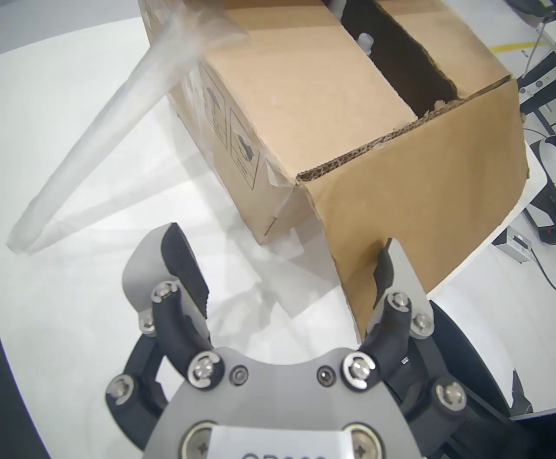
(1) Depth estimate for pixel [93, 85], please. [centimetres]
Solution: approx. 25.9 cm
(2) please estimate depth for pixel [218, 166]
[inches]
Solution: approx. 8.7 in
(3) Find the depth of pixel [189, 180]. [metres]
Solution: approx. 0.256 m
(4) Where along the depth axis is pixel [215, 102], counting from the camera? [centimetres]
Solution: approx. 13.3 cm
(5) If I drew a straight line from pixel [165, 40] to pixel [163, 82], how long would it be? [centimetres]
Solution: approx. 2.3 cm
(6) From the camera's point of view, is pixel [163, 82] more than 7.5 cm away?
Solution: yep
